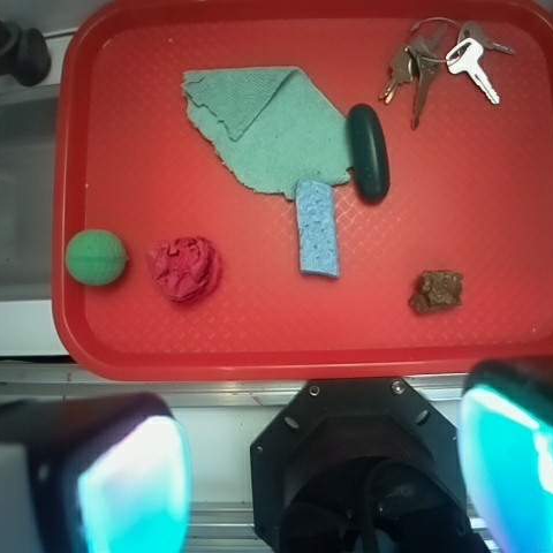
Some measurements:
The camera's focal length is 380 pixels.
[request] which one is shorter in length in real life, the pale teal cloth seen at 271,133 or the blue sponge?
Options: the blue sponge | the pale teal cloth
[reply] the blue sponge
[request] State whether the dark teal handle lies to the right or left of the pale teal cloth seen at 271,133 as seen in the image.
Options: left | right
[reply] right
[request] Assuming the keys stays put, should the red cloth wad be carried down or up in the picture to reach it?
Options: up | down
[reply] up
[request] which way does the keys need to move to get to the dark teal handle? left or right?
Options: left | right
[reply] left
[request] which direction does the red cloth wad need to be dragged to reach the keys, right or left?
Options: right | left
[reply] right
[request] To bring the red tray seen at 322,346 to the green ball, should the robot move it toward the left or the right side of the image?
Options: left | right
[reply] left
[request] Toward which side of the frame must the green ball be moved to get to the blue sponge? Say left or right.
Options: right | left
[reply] right
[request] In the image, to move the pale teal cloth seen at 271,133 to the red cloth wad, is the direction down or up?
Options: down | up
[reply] down
